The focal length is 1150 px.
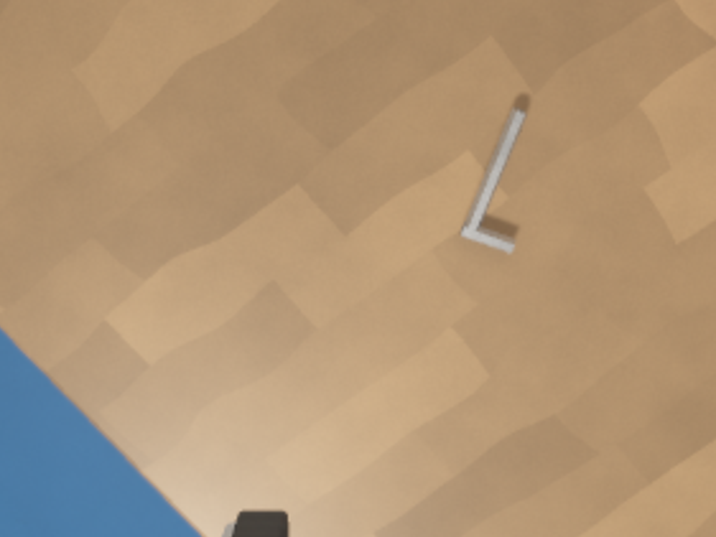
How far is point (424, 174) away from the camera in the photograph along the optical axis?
289 millimetres

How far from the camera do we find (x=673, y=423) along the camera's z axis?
0.312 meters

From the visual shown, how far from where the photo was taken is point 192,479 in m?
0.323

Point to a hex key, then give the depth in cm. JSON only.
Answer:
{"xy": [490, 187], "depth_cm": 28.6}

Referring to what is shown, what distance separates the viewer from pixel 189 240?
29.8cm

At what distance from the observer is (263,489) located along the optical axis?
0.324 m

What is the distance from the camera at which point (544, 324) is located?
30.3 centimetres

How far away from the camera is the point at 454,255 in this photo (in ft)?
0.974

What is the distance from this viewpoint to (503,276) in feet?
0.980
